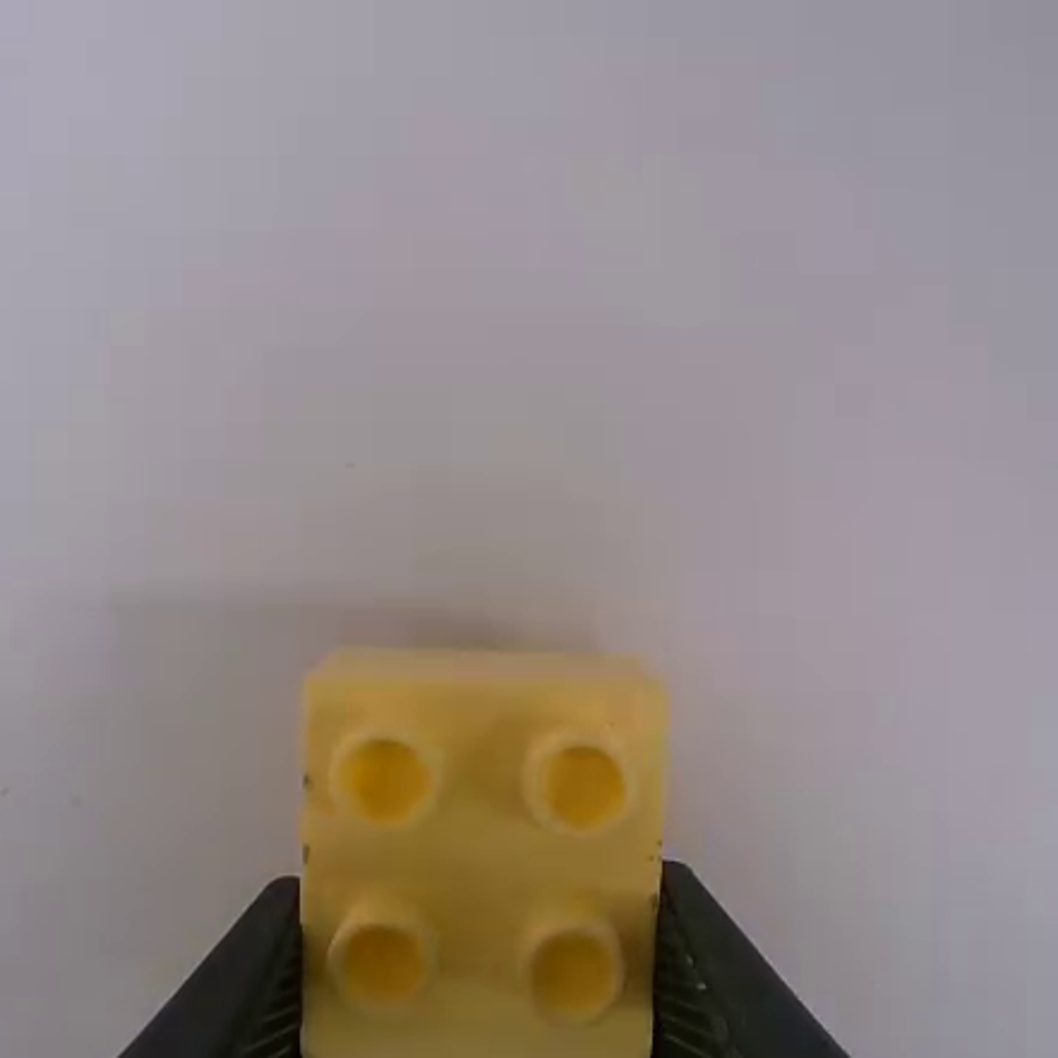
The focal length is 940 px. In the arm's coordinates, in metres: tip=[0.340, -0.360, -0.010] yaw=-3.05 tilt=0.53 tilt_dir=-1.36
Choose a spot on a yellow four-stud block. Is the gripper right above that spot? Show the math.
Yellow four-stud block: pixel (483, 876)
Going straight down, the gripper lands at: (476, 924)
Error right in the picture ≈ 0.002 m
Error up in the picture ≈ 0.009 m
Picture right, in the arm's axes = (cos(yaw), sin(yaw)) = (cos(-3.05), sin(-3.05)) = (-0.996, -0.091)
Picture up, in the arm's axes = (-sin(yaw), cos(yaw)) = (0.091, -0.996)
Move = error right × picture right + error up × picture up = 0.002 × (-0.996, -0.091) + 0.009 × (0.091, -0.996) = (-0.001, -0.009) m
New position = tip + move = (0.340, -0.360) + (-0.001, -0.009) = (0.339, -0.369) m
Distance to move = √((-0.001)² + (-0.009)²) = 0.009 m
Lined up (within 0.02 m)? 0.009 < 0.02, so yes
